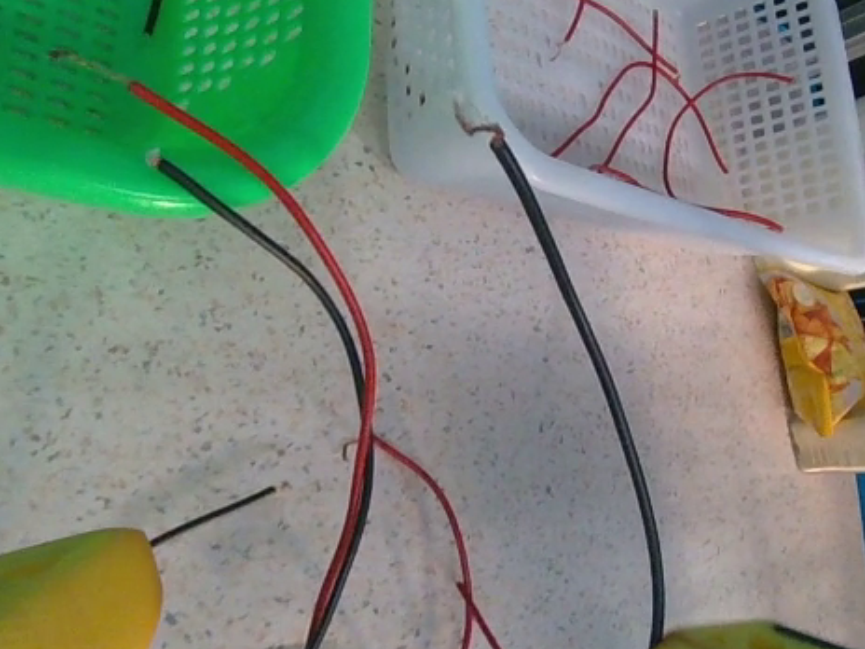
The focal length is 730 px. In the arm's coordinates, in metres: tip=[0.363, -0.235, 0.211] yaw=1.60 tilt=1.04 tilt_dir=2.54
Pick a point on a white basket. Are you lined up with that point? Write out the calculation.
White basket: at (420, 47)
Spot straight below the gripper: (76, 542)
Gap right in the picture ≈ 0.082 m
Gap up in the picture ≈ 0.196 m
Picture right, in the arm's axes = (cos(yaw), sin(yaw)) = (cos(1.60), sin(1.60)) = (-0.029, 1.000)
Picture up, in the arm's axes = (-sin(yaw), cos(yaw)) = (-1.000, -0.029)
Move = gap right × picture right + gap up × picture up = 0.082 × (-0.029, 1.000) + 0.196 × (-1.000, -0.029) = (-0.198, 0.076) m
New position = tip + move = (0.363, -0.235) + (-0.198, 0.076) = (0.165, -0.159) m
Length of the move = √((-0.198)² + 0.076²) = 0.212 m
Lined up (within 0.02 m)? 0.212 ≥ 0.02, so no
